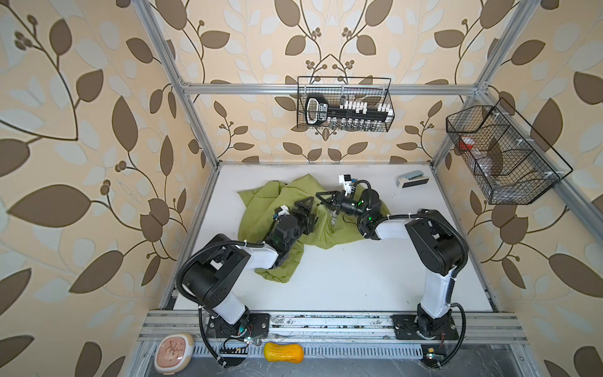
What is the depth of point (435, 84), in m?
0.930
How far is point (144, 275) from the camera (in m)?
0.764
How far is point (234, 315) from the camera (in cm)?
62.0
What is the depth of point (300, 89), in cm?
91.5
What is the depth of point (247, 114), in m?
1.042
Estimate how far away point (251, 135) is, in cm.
112.8
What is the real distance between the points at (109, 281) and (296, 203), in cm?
57.1
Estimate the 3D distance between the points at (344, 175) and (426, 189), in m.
0.516
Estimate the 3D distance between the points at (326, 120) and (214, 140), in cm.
61.0
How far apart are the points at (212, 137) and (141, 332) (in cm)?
82.4
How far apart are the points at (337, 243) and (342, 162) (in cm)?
49.8
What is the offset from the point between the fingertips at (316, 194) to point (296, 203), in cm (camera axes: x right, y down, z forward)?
-7.0, 2.9, -4.7
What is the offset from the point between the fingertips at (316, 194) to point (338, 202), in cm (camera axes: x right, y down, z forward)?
7.3, 2.5, -7.4
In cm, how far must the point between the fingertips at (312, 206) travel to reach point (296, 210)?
10.8
